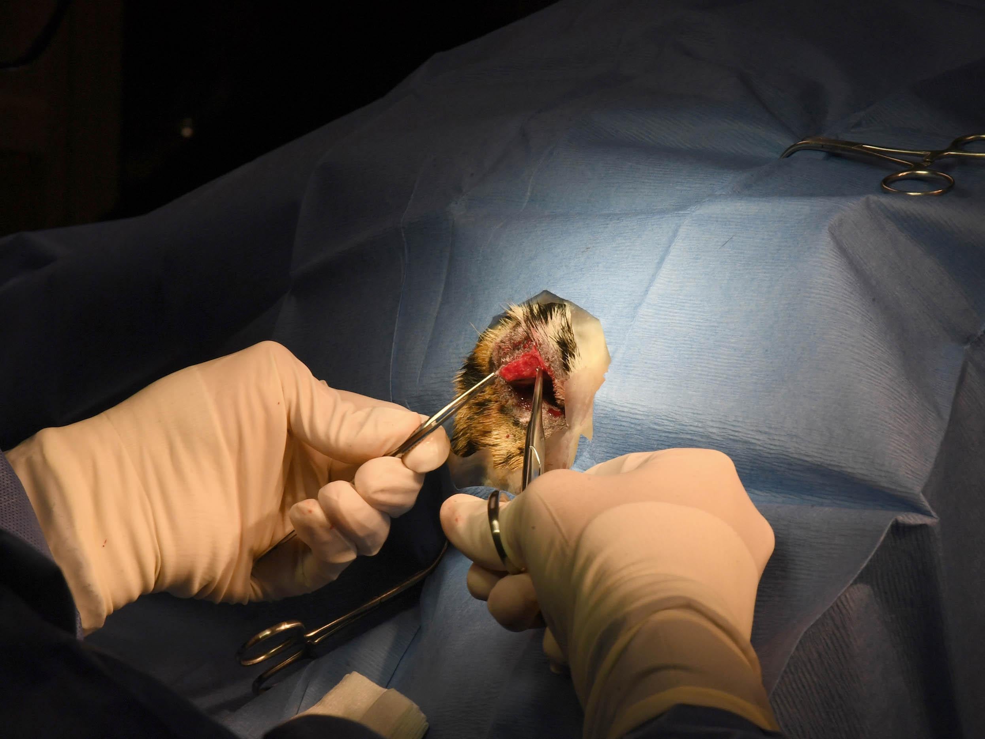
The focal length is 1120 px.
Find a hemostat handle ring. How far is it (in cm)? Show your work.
Location: (499, 532)
Opposite edges: (489, 493), (510, 573)
Apparent size = √((510 − 489)² + (573 − 493)²) = 83 px
Actual size ≈ 3.3 cm
Depth = focal length × actual size / apparent size = 1120 × 3.3 / 83 = 44.5 cm
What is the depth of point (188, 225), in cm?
60.3
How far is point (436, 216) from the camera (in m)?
0.592
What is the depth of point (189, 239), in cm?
60.2
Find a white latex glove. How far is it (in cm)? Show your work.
Location: (221, 484)
Opposite edges: (37, 516), (448, 445)
Apparent size = √((448 − 37)² + (516 − 445)²) = 417 px
Actual size ≈ 18.8 cm
Depth = focal length × actual size / apparent size = 1120 × 18.8 / 417 = 50.5 cm
